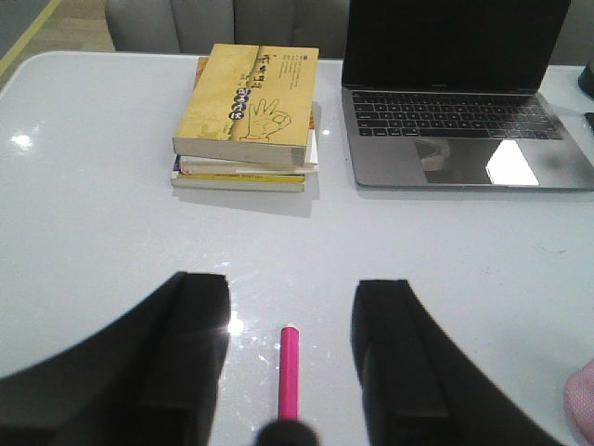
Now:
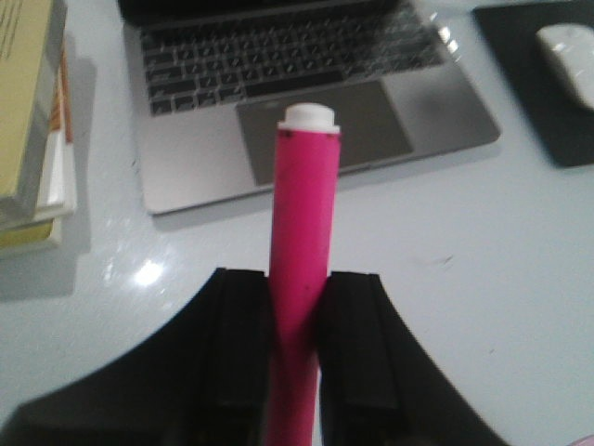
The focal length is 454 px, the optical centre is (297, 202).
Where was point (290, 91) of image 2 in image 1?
[450, 137]
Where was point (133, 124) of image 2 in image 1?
[344, 140]
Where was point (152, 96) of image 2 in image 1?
[360, 125]
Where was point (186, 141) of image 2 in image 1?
[380, 152]
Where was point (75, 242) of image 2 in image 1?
[311, 193]
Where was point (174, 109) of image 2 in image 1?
[373, 134]
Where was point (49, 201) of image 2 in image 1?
[310, 161]
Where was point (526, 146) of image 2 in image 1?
out of view
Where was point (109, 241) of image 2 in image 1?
[331, 196]
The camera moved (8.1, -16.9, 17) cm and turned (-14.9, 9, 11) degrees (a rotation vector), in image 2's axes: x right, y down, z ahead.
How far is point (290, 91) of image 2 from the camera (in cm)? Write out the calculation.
Match in image 1: (450, 137)
Lens distortion: small
With the camera's turn undone = (450, 137) rotated by (14.9, -9, -11) degrees = (356, -9)
Disparity in y = -9 - 91 = -100 px
Pixels from centre = -9 - 202 = -211 px
Depth = (focal length * move down - pixels from centre * move ahead) / disparity = (454 * (-16.9) - (-211) * 17) / (-100) = (-7672.6 - (-3587)) / (-100) = -4085.6 / (-100) = 40.9 cm
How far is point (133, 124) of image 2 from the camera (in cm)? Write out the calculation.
Match in image 1: (344, 140)
Lens distortion: small
With the camera's turn undone = (344, 140) rotated by (14.9, -9, -11) degrees = (248, 11)
Disparity in x = 248 - 133 = 115 px
Pixels from centre = 248 - 297 = -49 px
Depth = (focal length * move right - pixels from centre * move ahead) / disparity = (454 * 8.1 - (-49) * 17) / 115 = (3677.4 - (-833)) / 115 = 4510.4 / 115 = 39.2 cm
